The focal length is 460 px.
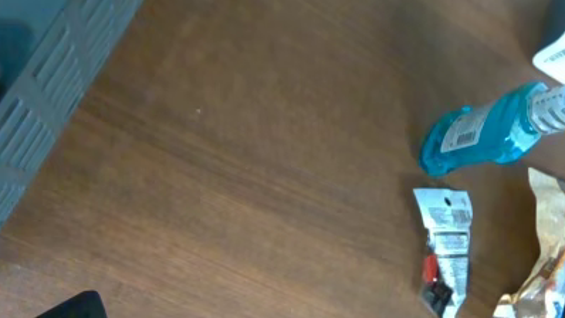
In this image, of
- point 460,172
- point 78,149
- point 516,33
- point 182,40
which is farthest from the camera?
point 516,33

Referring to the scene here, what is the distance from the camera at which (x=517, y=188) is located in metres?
0.486

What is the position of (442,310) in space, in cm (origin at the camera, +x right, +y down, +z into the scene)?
(15.0, 14.2, 41.9)

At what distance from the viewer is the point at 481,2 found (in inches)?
19.94

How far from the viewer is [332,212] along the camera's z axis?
0.427 m

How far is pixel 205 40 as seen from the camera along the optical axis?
0.417 metres

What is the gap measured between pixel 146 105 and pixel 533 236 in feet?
1.377

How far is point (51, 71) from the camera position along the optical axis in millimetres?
218

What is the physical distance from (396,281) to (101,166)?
0.280 metres

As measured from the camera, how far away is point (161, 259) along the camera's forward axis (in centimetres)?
38.4

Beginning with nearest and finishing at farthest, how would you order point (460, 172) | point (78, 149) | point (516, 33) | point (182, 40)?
point (78, 149) < point (182, 40) < point (460, 172) < point (516, 33)

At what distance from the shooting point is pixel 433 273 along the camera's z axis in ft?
1.398

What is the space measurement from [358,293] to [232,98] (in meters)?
0.211

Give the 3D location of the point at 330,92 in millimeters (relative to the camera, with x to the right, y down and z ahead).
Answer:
(47, -64, 442)

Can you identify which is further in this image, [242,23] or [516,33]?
[516,33]

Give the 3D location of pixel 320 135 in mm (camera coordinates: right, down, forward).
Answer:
(36, -22, 433)

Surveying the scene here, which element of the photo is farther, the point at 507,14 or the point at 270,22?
the point at 507,14

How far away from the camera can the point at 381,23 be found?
467 mm

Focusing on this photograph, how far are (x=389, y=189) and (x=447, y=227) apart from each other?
0.217 ft

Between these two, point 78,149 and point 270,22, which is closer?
point 78,149

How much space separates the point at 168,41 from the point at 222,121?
82 mm

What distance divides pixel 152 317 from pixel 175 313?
0.017 m

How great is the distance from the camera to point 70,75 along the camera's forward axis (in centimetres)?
26.4
